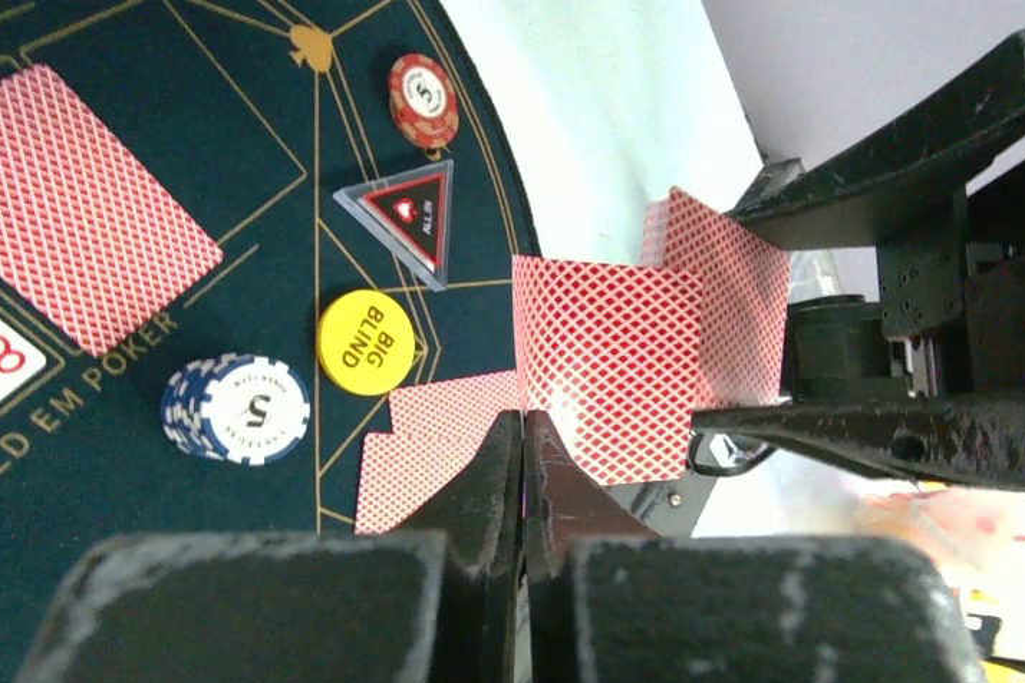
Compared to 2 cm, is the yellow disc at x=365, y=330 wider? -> yes
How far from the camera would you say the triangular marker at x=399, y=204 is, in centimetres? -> around 31.0 cm
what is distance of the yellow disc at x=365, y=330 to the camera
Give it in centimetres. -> around 29.5 cm
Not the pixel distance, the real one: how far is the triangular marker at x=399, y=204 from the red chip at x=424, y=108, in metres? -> around 0.057 m
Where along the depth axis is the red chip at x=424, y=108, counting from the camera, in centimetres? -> around 32.5 cm
